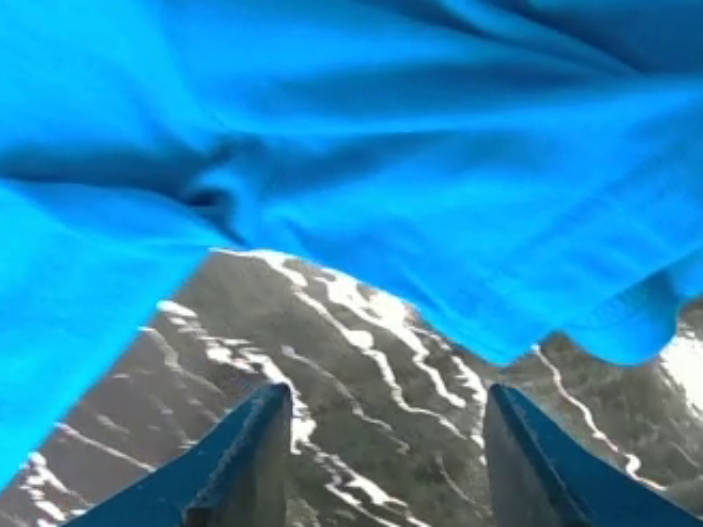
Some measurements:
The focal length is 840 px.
Prompt: As seen in the photo, which lies farther from the camera: the surface at x=680, y=485 or the surface at x=351, y=474?
Response: The surface at x=351, y=474

Prompt: As seen in the photo, which lies farther from the camera: the surface at x=84, y=126 or the surface at x=22, y=355?
Response: The surface at x=22, y=355

Prompt: Give the depth of the surface at x=11, y=344 relative to the camera. Answer in meters. No need to be exact.
Response: 0.30 meters

